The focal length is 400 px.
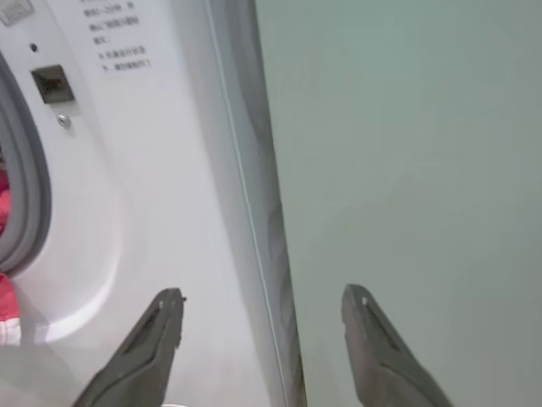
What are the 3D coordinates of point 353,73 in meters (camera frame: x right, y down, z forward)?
(0.043, -0.066, 0.208)

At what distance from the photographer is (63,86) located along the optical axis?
250 millimetres

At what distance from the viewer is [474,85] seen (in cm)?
20.3

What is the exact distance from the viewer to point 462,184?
232 mm

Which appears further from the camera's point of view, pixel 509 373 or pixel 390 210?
pixel 509 373

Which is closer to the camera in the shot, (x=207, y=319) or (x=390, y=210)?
(x=390, y=210)

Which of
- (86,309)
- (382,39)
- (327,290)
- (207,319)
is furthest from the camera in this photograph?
(86,309)

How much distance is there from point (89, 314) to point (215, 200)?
19.6 centimetres

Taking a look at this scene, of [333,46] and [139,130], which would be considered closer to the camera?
[333,46]

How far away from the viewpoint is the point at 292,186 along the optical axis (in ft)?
0.821

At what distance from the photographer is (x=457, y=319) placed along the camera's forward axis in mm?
290

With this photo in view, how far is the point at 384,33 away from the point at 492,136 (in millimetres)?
80

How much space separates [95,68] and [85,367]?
1.098 ft

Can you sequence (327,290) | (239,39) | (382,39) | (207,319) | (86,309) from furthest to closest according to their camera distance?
1. (86,309)
2. (207,319)
3. (327,290)
4. (239,39)
5. (382,39)

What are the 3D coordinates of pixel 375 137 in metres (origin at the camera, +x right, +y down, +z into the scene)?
(0.058, -0.036, 0.224)

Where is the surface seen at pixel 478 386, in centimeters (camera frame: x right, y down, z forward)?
(17.9, 15.8, 32.8)

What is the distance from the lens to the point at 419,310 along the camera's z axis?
29.0 cm

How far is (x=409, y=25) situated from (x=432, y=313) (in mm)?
201

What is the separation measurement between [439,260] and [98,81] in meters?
0.239

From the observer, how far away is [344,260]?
0.275 metres

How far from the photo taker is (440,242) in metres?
0.255

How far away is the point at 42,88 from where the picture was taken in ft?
0.825

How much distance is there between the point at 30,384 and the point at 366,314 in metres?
0.529
